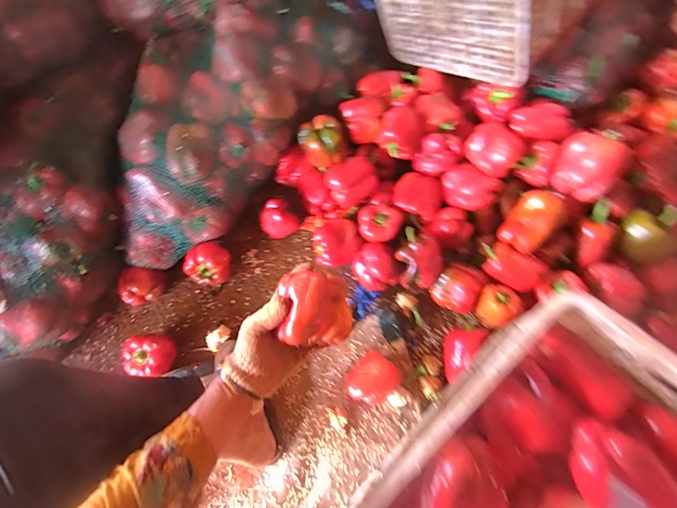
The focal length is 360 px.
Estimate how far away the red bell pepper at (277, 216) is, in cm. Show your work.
Edges: (265, 202), (289, 235)
Actual size ≈ 9.3 cm
Size in the image = sqrt((289 - 265)^2 + (235 - 202)^2) = 41 px
Distance = focal length * actual size / size in the image = 360 * 9.3 / 41 = 81.7 cm
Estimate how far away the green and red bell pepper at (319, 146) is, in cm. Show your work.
Edges: (313, 117), (339, 161)
Actual size ≈ 11.6 cm
Size in the image = sqrt((339 - 313)^2 + (161 - 117)^2) = 51 px
Distance = focal length * actual size / size in the image = 360 * 11.6 / 51 = 81.9 cm
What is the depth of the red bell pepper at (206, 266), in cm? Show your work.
Edges: (182, 263), (230, 263)
Actual size ≈ 10.7 cm
Size in the image = 230 - 182 = 48 px
Distance = focal length * actual size / size in the image = 360 * 10.7 / 48 = 80.2 cm
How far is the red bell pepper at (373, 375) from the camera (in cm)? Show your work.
Edges: (390, 360), (353, 399)
Actual size ≈ 10.3 cm
Size in the image = sqrt((390 - 353)^2 + (399 - 360)^2) = 54 px
Distance = focal length * actual size / size in the image = 360 * 10.3 / 54 = 68.7 cm
